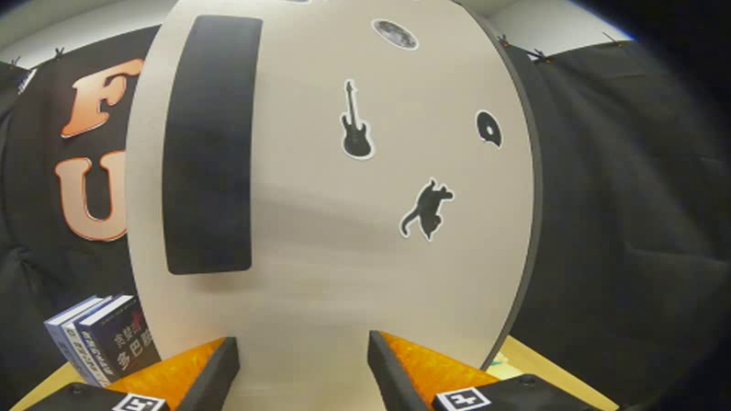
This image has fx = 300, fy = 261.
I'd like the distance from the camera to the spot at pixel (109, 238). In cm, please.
65.1 centimeters
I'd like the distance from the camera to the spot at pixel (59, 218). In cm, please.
59.3 centimeters
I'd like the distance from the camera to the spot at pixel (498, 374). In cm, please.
51.5 centimeters
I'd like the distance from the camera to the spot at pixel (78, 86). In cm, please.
61.0 centimeters
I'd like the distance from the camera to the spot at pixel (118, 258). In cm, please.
66.0 centimeters
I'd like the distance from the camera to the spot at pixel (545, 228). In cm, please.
101.2 centimeters
